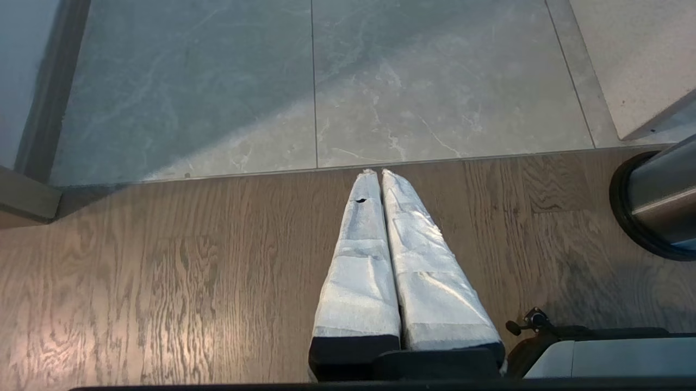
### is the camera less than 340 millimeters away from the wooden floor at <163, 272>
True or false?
False

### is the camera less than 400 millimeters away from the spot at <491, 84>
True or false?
False

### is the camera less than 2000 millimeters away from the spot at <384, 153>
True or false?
True

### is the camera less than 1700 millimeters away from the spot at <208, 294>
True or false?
True

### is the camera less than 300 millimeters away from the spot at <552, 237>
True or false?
False

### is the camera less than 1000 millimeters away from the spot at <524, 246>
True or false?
True

